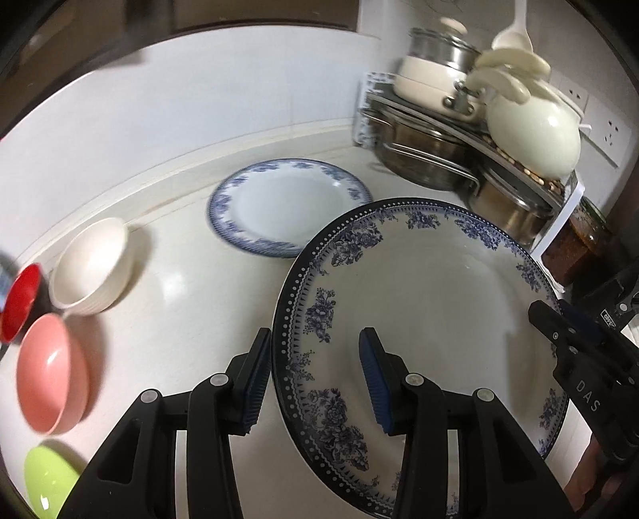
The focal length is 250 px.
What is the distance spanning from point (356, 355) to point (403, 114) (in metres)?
0.362

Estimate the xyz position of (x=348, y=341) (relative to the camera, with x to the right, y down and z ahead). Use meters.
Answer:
(0.016, 0.036, 0.122)

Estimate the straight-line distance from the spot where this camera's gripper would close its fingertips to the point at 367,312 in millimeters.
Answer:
32

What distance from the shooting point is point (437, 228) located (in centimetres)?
16.7

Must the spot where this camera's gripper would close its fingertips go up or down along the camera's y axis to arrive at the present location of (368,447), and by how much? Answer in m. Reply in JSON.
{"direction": "down", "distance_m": 0.045}

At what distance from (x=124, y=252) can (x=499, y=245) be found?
1.127ft

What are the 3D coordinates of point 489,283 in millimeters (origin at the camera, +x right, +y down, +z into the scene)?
(139, 10, 163)

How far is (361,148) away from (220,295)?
396 millimetres

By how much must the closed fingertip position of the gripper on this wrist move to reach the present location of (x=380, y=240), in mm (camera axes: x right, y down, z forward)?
(42, -55, 26)

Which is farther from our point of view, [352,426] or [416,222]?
[416,222]

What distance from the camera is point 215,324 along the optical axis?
0.207 m

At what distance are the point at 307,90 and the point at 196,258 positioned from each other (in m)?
0.314

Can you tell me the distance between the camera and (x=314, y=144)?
400 millimetres

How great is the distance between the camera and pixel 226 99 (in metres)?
0.268

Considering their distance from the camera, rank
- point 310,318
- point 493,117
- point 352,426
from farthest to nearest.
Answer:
1. point 493,117
2. point 310,318
3. point 352,426

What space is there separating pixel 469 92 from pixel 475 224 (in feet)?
0.814

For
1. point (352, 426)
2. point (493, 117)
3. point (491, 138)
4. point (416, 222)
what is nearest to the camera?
point (352, 426)

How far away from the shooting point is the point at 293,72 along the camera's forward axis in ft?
0.934

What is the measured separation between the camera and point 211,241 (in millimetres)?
269

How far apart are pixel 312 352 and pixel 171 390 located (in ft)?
0.481

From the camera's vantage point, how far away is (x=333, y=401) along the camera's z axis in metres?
0.100

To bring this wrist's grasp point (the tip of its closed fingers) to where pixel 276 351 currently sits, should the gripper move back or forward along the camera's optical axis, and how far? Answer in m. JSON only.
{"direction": "back", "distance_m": 0.023}

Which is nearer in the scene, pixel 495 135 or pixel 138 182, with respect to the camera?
pixel 495 135

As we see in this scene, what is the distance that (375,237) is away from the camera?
156mm

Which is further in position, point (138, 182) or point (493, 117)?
point (138, 182)

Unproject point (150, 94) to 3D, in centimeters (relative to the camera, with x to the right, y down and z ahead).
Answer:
(-21.2, -22.5, 19.7)

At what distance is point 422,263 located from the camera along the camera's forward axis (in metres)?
0.166
